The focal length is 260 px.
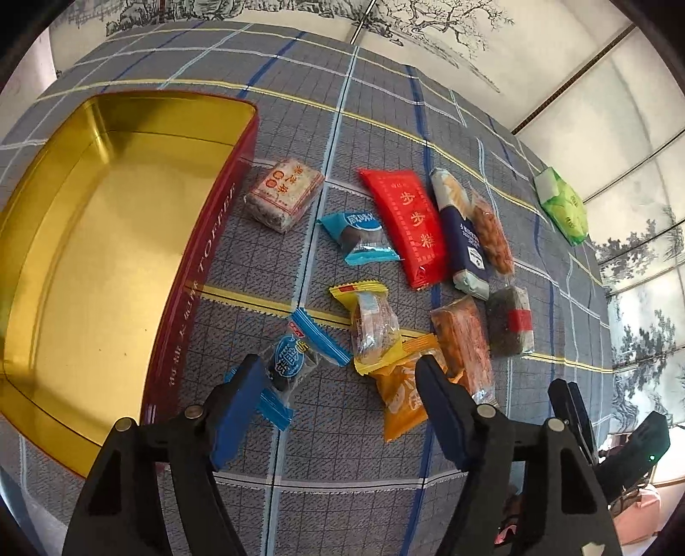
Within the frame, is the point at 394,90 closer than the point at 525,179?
Yes

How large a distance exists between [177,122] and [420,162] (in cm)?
24.6

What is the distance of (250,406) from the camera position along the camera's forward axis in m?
0.087

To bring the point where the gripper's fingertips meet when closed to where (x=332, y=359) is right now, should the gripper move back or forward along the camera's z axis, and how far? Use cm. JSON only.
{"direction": "forward", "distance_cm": 2.3}

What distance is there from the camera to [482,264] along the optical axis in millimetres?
219

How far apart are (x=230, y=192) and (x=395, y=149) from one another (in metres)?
0.190

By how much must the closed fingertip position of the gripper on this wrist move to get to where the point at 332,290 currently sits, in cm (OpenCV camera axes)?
(-0.5, -3.5, 4.7)

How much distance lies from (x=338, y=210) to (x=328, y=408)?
0.484 ft

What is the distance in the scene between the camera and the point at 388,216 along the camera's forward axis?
0.207 meters

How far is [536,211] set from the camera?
345mm

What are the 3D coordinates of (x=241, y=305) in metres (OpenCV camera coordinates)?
(-0.064, 0.009, 0.160)

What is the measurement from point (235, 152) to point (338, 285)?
4.42 inches

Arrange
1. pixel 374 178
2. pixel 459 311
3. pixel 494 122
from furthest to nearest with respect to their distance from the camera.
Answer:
pixel 494 122, pixel 374 178, pixel 459 311

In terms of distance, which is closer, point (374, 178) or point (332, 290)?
point (332, 290)

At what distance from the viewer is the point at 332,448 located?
0.152 metres

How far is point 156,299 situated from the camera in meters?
0.141

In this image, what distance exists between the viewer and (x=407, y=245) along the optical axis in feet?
0.662

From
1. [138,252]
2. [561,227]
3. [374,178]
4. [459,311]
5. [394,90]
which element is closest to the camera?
[138,252]

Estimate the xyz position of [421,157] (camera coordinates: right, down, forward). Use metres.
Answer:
(0.091, -0.151, 0.261)

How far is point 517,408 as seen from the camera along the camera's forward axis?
0.215 meters

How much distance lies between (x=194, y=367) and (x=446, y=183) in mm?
257

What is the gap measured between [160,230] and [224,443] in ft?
0.513

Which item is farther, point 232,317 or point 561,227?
point 561,227

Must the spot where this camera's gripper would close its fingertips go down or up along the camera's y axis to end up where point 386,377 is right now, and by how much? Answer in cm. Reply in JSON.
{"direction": "down", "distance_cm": 2.0}

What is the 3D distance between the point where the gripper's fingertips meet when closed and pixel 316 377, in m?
0.042

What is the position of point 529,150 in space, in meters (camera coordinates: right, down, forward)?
(0.470, -0.350, 0.461)

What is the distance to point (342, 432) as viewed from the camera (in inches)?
6.20
